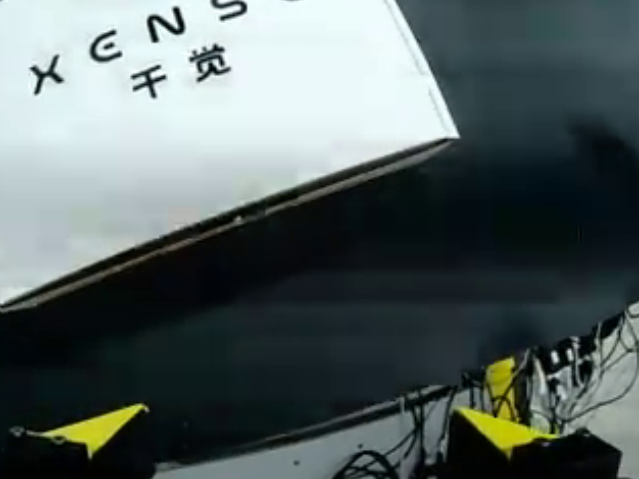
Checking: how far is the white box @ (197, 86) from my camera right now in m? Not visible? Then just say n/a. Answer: approximately 0.150 meters
